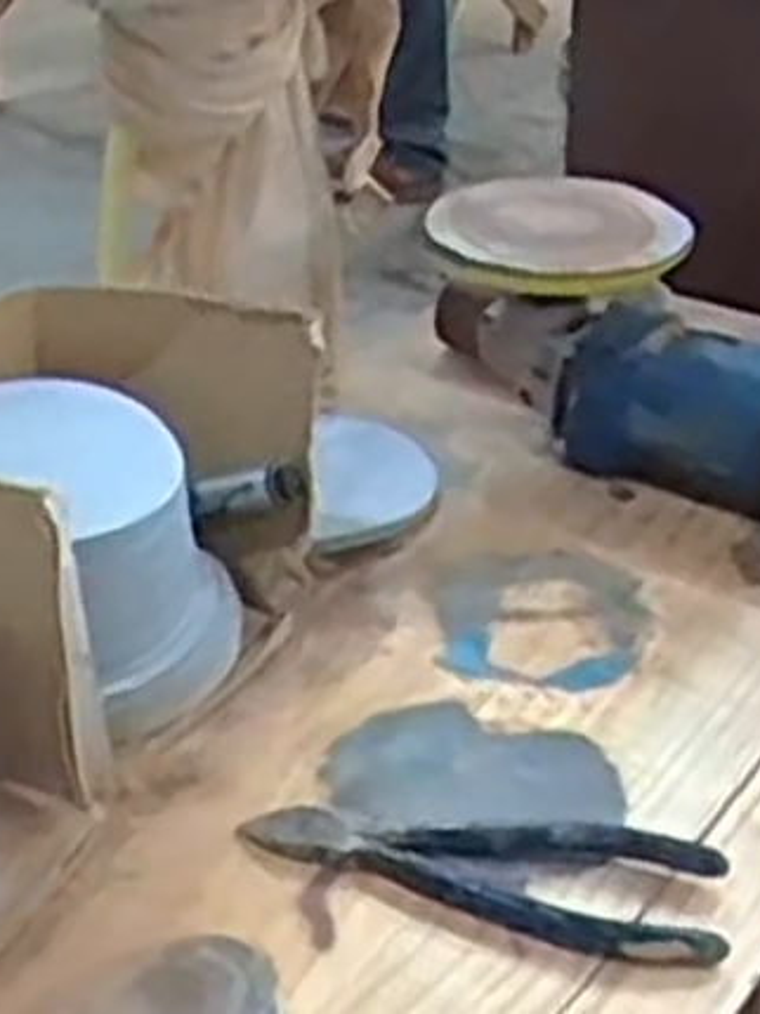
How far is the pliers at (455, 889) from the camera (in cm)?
58.9
